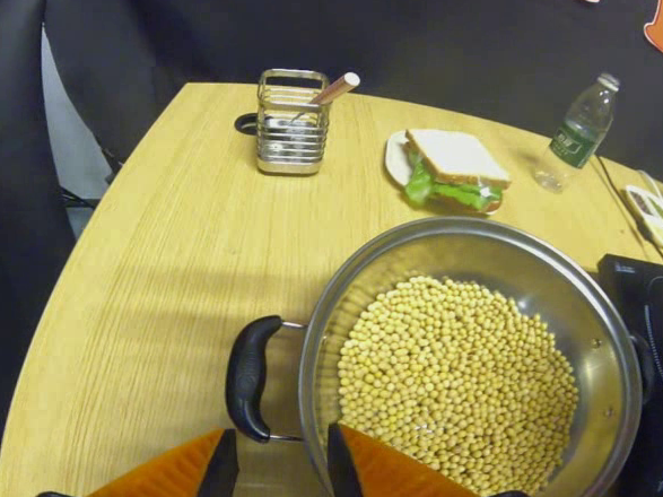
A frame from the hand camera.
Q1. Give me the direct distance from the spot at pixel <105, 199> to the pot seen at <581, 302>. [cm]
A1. 49.4 centimeters

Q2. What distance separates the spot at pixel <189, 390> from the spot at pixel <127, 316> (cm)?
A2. 9.0 centimeters

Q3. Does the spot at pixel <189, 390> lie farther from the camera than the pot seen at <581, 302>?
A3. no

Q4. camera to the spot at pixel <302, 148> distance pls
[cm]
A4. 37.9 centimeters

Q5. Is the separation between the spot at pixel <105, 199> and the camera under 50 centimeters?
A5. yes

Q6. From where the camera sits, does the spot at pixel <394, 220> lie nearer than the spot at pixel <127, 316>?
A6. no

